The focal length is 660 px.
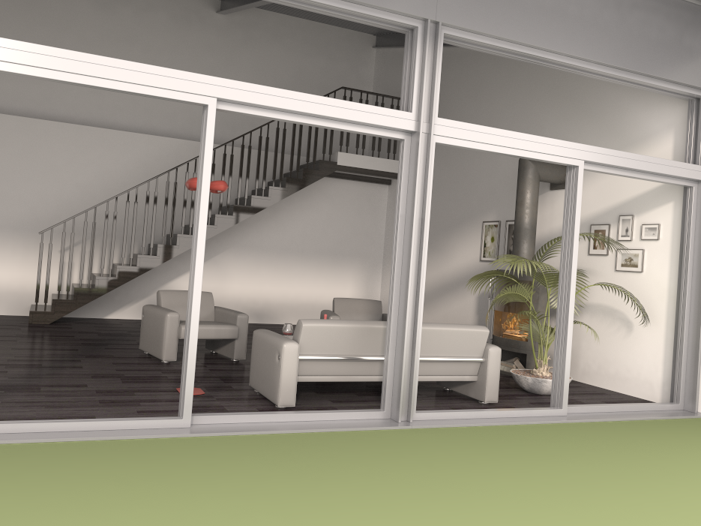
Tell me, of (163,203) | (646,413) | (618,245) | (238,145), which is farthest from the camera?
(238,145)

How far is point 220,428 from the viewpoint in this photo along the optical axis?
446 centimetres

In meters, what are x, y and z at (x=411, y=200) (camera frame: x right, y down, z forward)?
(0.47, -0.47, 5.05)

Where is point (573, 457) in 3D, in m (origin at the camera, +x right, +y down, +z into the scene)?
(1.50, 1.30, 4.52)

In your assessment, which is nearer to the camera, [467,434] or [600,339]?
[467,434]

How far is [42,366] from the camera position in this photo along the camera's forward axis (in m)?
6.20

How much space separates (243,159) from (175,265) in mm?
2137

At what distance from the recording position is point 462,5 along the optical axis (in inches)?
201

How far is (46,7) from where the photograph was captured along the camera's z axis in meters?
10.9

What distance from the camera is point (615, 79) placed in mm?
6035

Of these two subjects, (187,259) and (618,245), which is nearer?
(618,245)

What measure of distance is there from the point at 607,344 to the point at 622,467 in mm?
3315

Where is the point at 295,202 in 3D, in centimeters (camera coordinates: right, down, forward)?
(-97, -108, 1179)

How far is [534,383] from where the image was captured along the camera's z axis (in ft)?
21.8

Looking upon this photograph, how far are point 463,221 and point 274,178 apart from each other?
307 centimetres

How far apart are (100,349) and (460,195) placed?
18.7 feet

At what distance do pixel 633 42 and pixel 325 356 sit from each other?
152 inches

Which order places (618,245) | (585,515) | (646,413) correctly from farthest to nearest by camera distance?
(618,245)
(646,413)
(585,515)

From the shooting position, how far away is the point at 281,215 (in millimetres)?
11680

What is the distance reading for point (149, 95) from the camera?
13.9 feet

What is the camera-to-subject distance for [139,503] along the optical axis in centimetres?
310

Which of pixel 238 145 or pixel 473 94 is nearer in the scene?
pixel 473 94

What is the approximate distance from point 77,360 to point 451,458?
13.6 feet
